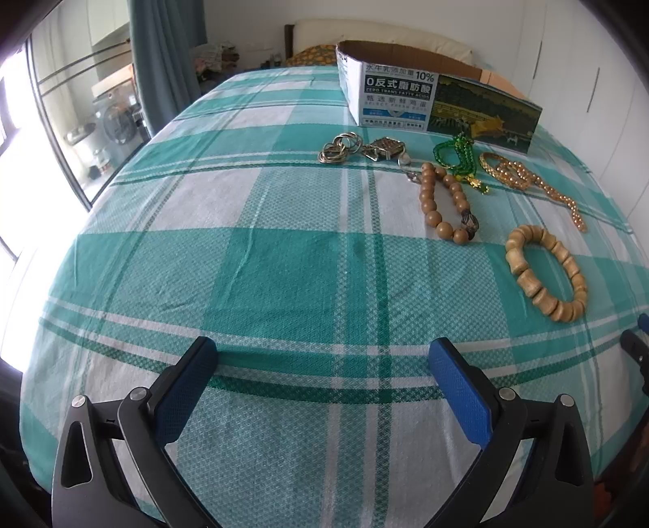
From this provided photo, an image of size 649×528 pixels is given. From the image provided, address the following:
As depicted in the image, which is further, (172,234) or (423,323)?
(172,234)

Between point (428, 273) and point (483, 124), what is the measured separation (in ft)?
0.841

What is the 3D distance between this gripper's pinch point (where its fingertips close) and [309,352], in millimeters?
20

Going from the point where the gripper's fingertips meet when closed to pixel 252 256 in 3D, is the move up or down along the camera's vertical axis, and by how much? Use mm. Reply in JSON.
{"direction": "up", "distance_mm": 42}

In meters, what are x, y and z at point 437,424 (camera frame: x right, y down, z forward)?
(0.052, 0.070, 0.089)

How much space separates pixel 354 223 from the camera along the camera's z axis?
0.160 m

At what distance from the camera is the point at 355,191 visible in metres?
0.179

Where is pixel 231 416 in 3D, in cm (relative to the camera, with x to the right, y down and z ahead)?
(-4.1, 6.5, 9.3)

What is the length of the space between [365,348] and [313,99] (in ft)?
1.189

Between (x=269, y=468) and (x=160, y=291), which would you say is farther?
(x=160, y=291)

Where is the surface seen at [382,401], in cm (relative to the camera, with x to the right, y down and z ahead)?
(2.7, 5.9, 9.8)

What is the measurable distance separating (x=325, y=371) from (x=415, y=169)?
18.5 cm

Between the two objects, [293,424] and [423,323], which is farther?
[423,323]

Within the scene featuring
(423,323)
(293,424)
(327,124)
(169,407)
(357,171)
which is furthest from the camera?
(327,124)

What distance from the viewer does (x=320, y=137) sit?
0.766 feet

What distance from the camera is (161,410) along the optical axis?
58 millimetres

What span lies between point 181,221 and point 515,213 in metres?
0.280

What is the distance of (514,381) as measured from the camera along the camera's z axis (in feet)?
0.313

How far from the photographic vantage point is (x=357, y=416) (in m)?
0.094

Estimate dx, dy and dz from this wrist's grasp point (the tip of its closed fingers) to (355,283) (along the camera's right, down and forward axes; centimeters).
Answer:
(1.8, -2.7, 0.3)

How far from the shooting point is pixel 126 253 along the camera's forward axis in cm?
14.7

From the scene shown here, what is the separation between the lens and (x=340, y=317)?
122 millimetres

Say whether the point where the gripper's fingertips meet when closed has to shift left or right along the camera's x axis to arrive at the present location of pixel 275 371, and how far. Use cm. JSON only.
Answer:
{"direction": "left", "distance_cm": 2.1}

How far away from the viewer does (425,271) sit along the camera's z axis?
0.451 feet

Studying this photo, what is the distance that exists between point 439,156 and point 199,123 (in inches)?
12.51

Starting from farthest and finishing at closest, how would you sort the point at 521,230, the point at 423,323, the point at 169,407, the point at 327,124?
the point at 327,124
the point at 521,230
the point at 423,323
the point at 169,407

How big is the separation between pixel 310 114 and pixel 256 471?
34.4 cm
